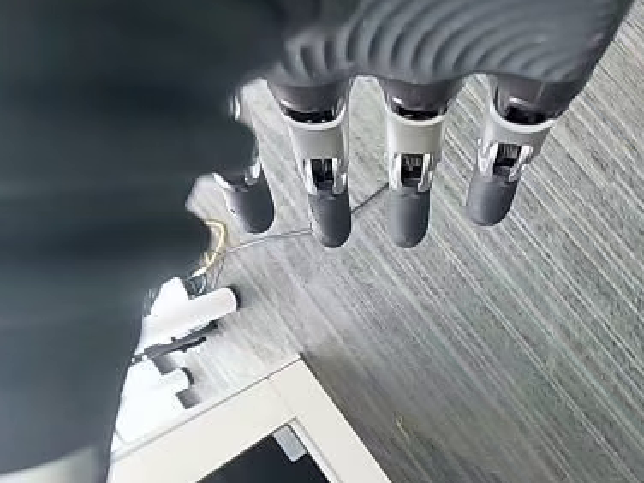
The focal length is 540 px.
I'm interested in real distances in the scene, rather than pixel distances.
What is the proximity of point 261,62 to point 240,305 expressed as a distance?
1.135 metres

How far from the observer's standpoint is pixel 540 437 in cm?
74.7

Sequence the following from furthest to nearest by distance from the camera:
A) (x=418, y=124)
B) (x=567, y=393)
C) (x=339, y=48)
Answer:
(x=567, y=393) > (x=418, y=124) > (x=339, y=48)

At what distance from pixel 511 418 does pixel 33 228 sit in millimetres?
833

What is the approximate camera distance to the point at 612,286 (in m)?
0.634

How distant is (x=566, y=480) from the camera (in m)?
0.734

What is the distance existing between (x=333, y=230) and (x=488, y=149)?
64mm

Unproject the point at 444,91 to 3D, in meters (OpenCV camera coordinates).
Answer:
(0.029, -0.035, 0.131)

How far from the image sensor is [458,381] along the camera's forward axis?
82.8cm

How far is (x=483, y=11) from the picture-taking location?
0.245 feet

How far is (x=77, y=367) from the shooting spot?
0.058m

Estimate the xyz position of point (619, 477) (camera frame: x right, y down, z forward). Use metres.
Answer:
(0.406, 0.320, 0.677)

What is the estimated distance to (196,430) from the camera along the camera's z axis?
0.876 m

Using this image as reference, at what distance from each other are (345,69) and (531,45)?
0.094 feet

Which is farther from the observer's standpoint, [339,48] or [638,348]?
[638,348]

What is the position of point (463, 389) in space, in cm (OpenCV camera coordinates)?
(22.5, 23.5, 82.3)

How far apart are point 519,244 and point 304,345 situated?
1.683 feet

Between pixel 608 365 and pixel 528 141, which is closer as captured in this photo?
pixel 528 141

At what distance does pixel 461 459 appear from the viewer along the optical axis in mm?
859

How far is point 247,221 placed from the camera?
0.201m

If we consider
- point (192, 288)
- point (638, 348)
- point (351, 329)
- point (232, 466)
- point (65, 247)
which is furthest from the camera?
point (192, 288)

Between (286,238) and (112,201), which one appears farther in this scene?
(286,238)

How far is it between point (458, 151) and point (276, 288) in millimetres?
489
